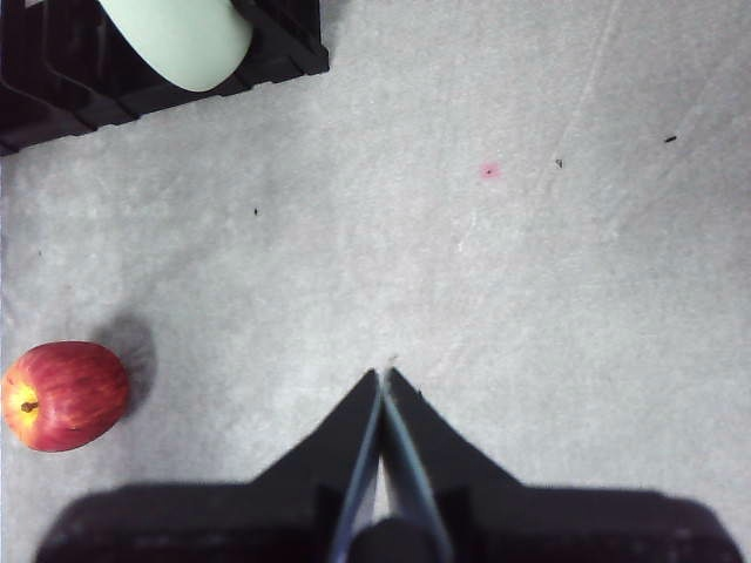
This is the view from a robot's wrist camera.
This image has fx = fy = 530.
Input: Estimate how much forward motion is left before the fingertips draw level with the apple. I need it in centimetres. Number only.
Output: 17.5
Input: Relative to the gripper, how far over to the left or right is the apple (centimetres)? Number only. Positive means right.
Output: -20.1
